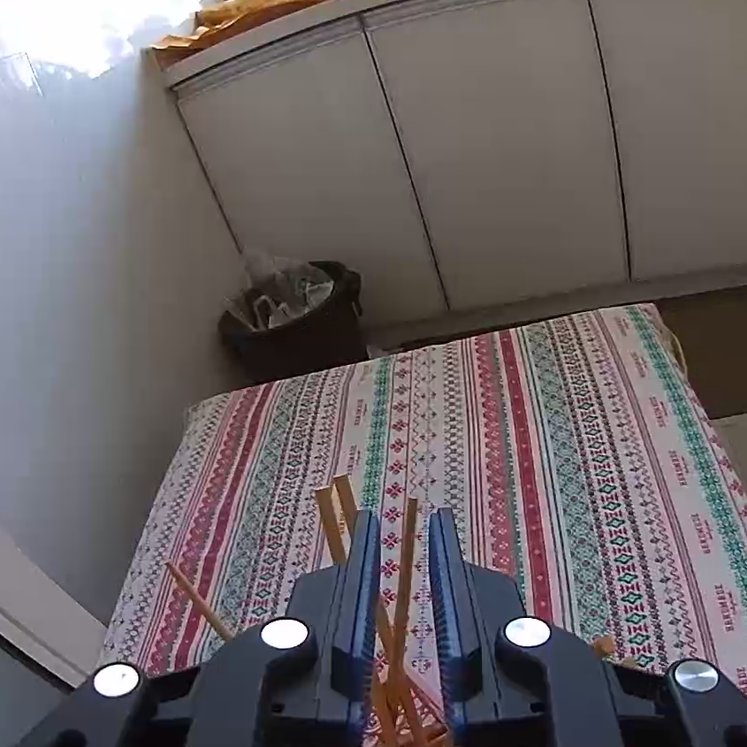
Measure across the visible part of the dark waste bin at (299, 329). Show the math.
Physical size ≈ 27.4 cm
Edges: (219, 338), (360, 305)
Apparent size = √((360 - 219)² + (338 - 305)²) = 145 px
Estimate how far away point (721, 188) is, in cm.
92.7
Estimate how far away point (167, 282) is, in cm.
86.6
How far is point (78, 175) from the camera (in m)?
0.652
